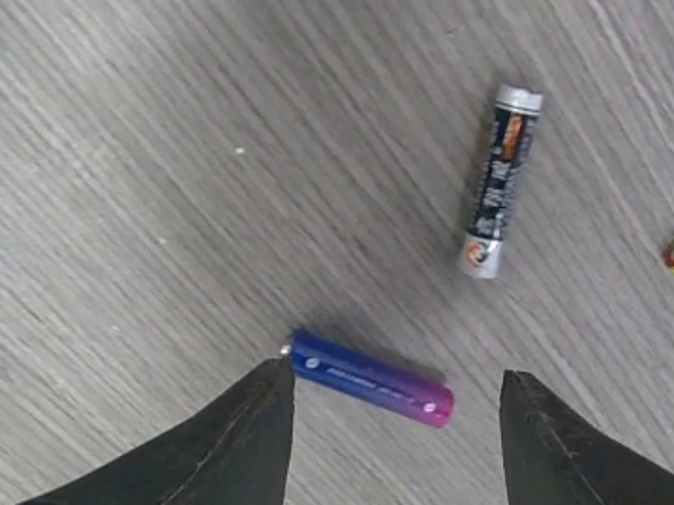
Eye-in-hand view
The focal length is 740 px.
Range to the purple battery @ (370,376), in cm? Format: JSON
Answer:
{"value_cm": 17.3}
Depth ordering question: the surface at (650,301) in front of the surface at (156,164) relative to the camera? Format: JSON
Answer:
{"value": false}
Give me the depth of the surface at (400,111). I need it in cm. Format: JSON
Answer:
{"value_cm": 15.9}
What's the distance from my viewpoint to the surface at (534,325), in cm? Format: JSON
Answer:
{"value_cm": 17.9}
